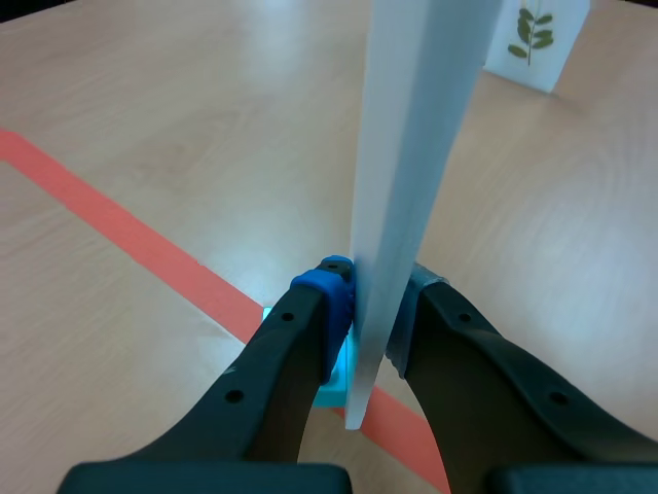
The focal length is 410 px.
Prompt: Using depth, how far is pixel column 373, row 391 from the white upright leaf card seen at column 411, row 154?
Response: approx 137 mm

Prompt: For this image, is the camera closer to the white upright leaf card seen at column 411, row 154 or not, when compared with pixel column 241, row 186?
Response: Yes

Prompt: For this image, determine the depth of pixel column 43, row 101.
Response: 305 mm from the camera.

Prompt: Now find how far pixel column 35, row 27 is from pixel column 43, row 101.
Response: Roughly 132 mm.

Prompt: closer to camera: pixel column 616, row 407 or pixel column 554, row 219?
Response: Pixel column 616, row 407, by the look of it.

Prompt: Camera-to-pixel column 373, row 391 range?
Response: About 179 mm.

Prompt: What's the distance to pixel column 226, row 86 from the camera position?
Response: I'd say 323 mm.

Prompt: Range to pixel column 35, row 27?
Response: Its depth is about 376 mm.

